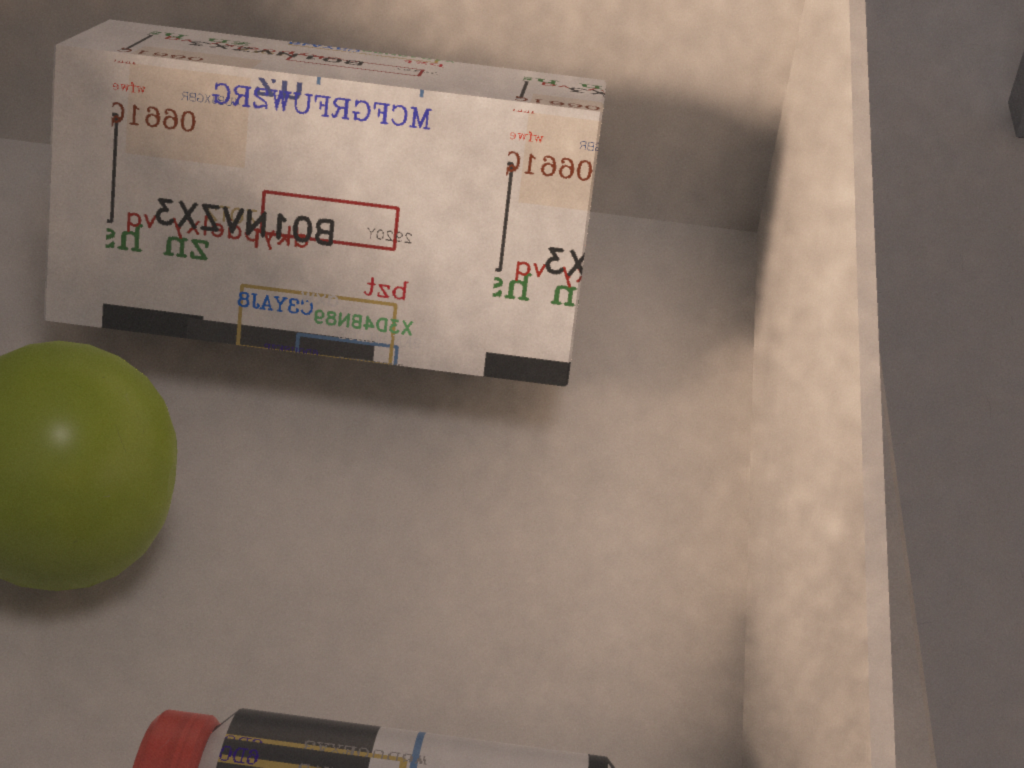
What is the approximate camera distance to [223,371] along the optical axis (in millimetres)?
636

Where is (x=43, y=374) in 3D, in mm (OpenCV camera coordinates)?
(-129, -3, 530)

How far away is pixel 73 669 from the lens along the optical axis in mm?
547

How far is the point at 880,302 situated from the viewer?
63.46 inches

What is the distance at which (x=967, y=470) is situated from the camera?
147.9 cm

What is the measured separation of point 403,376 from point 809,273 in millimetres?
165

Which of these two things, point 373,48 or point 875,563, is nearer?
point 875,563

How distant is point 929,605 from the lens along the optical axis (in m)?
1.380

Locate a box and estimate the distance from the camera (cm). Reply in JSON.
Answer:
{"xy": [320, 199], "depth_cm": 59.1}

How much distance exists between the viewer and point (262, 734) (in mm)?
458

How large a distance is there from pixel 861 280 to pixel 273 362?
0.261 meters

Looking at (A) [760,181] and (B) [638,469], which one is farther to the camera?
(A) [760,181]

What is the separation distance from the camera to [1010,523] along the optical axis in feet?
4.733

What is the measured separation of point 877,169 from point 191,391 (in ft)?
3.973

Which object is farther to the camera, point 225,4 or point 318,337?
point 225,4

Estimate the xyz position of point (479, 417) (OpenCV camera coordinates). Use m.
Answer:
(-0.011, 0.011, 0.630)

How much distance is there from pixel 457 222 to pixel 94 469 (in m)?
0.138

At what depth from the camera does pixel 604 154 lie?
691mm
